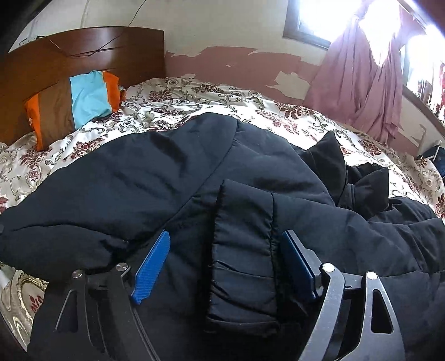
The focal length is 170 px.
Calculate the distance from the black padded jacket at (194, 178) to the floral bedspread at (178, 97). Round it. About 84 centimeters.
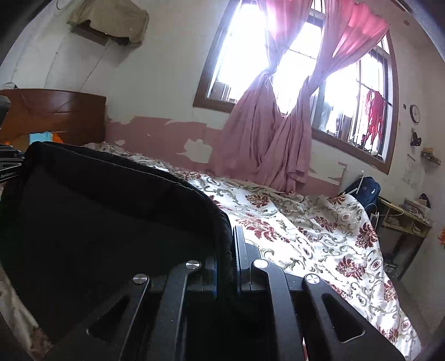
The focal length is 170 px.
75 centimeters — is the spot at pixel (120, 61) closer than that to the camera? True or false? False.
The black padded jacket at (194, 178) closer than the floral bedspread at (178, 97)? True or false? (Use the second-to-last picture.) True.
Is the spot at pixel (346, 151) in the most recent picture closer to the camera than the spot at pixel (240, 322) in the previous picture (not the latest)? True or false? False.
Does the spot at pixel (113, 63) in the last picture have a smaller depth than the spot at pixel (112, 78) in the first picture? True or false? False.
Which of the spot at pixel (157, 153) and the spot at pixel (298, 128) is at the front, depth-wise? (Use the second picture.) The spot at pixel (298, 128).
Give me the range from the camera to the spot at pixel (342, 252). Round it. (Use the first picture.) About 11 centimeters.
